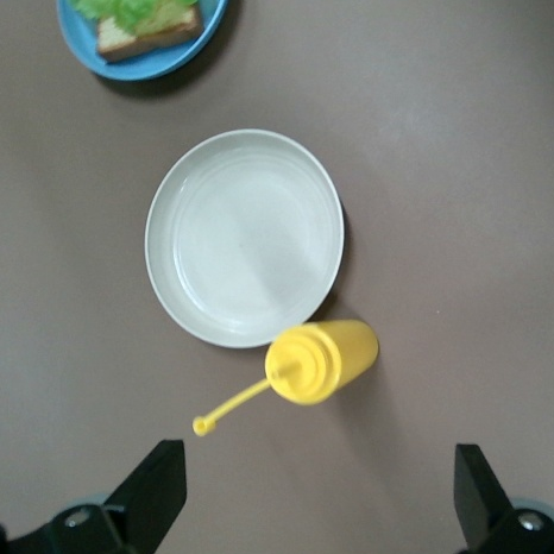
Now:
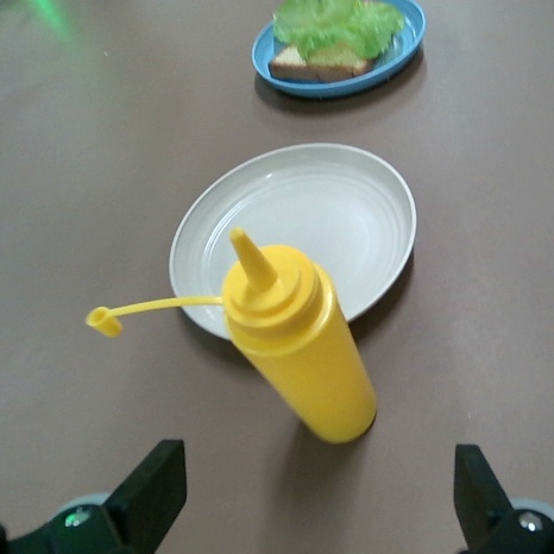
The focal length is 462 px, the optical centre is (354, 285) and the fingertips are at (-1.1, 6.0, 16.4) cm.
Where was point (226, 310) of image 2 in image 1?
[281, 396]
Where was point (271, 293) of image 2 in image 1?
[304, 376]
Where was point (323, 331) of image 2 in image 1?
[341, 370]
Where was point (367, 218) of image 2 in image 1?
[287, 185]
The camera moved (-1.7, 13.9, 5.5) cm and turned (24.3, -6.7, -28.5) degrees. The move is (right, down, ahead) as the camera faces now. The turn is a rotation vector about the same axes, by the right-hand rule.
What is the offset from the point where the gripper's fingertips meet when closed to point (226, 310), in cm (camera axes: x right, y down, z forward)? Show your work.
In image 1: (281, 396)
Lens distortion: small
With the camera's turn undone = (281, 396) rotated by (-24.3, 6.7, 28.5) degrees = (220, 580)
Disparity in y = 580 - 310 = 270 px
Pixels from centre = 580 - 285 = 295 px
Depth = (focal length * move down - pixels from centre * move ahead) / disparity = (462 * 13.9 - 295 * 5.5) / 270 = (6421.8 - 1622.5) / 270 = 4799.3 / 270 = 17.8 cm
Right of the camera = (x - centre x) * depth / focal length = (226 - 354) * 17.8 / 462 = -4.9 cm
Down from the camera = (y - centre y) * depth / focal length = (310 - 285) * 17.8 / 462 = 1.0 cm
Offset = (right, down, depth) - fingertips = (-4.9, 1.0, 17.8) - (-1.1, 6.0, 16.4) = (-3.8, -5.0, 1.4) cm
Would closing now pinch that exact spot? no
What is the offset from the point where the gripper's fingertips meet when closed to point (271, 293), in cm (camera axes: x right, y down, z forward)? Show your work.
In image 1: (304, 376)
Lens distortion: small
With the camera's turn undone = (304, 376) rotated by (-24.3, 6.7, 28.5) degrees = (255, 571)
Disparity in y = 571 - 293 = 278 px
Pixels from centre = 571 - 285 = 286 px
Depth = (focal length * move down - pixels from centre * move ahead) / disparity = (462 * 13.9 - 286 * 5.5) / 278 = (6421.8 - 1573) / 278 = 4848.8 / 278 = 17.4 cm
Right of the camera = (x - centre x) * depth / focal length = (271 - 354) * 17.4 / 462 = -3.1 cm
Down from the camera = (y - centre y) * depth / focal length = (293 - 285) * 17.4 / 462 = 0.3 cm
Offset = (right, down, depth) - fingertips = (-3.1, 0.3, 17.4) - (-1.1, 6.0, 16.4) = (-2.0, -5.7, 1.0) cm
Would closing now pinch that exact spot? no
